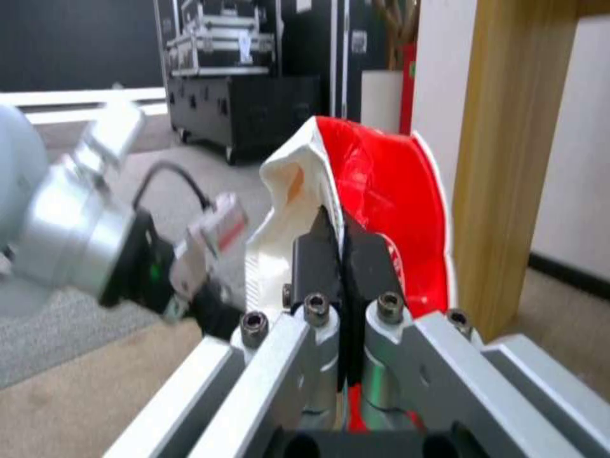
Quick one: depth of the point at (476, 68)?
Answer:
45.7 centimeters
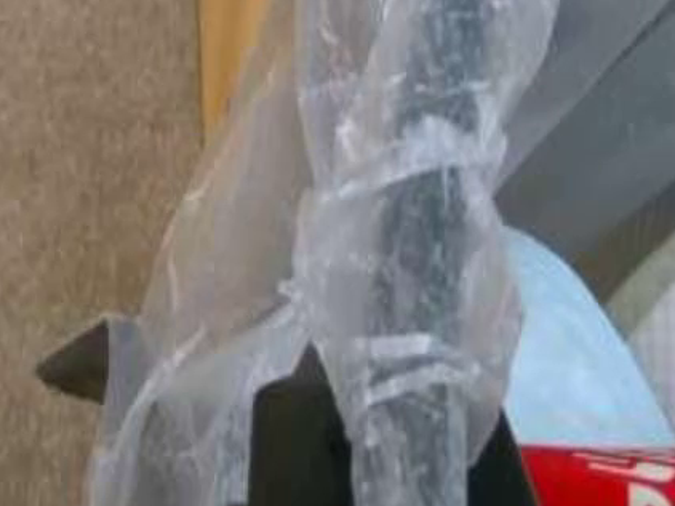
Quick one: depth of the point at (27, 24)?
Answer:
50.4 centimeters
